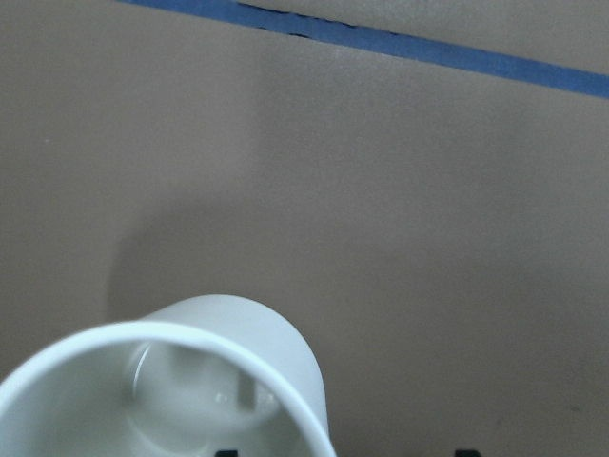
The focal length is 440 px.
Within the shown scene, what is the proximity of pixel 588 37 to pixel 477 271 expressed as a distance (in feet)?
0.367

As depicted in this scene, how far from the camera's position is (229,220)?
18.9 centimetres

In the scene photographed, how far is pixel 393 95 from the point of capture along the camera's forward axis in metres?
0.189

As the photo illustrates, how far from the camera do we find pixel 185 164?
0.622ft

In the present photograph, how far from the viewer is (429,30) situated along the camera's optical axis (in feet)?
0.622

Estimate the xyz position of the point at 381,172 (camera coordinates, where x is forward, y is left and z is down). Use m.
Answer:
(0.189, -0.032, -0.023)

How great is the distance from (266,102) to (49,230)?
0.109m

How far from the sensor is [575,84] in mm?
188

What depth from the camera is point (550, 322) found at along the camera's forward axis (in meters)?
0.186

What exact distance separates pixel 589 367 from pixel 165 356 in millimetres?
180

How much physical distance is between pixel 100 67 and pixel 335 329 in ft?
0.500

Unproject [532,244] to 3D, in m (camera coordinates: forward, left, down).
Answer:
(0.187, -0.096, 0.007)

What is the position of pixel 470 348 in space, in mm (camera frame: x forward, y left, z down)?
(186, -70, 52)

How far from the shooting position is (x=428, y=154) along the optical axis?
0.618ft

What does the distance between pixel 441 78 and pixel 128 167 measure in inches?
5.50

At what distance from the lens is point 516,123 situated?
188mm

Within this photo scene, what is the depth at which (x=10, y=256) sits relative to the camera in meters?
0.190

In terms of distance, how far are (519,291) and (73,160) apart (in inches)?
7.84
